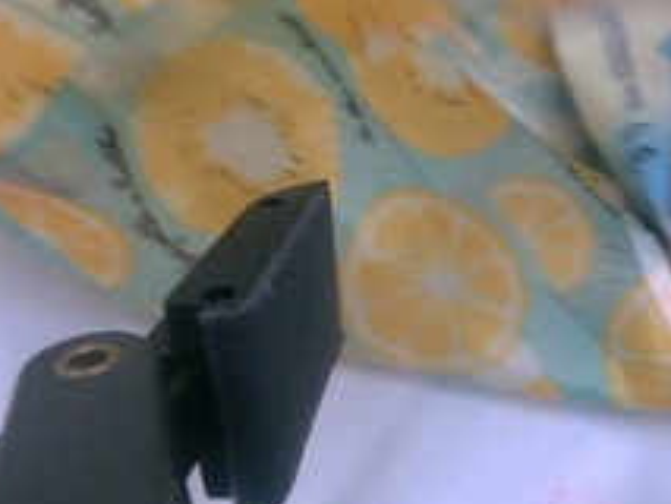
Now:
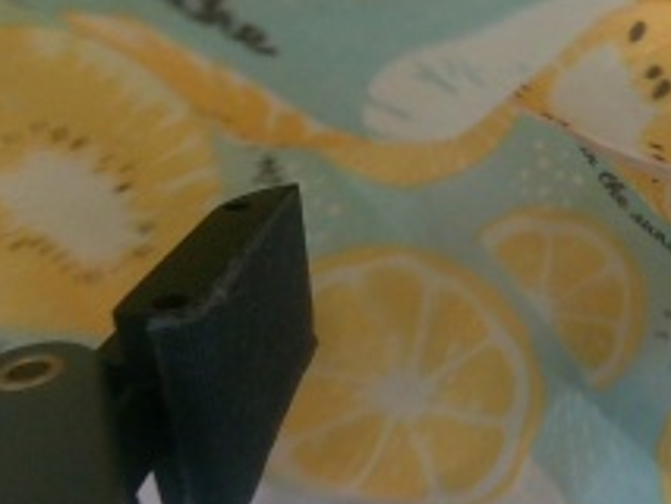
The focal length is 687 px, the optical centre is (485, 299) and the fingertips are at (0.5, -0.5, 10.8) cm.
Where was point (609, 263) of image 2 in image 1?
[569, 213]
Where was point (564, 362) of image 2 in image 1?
[542, 278]
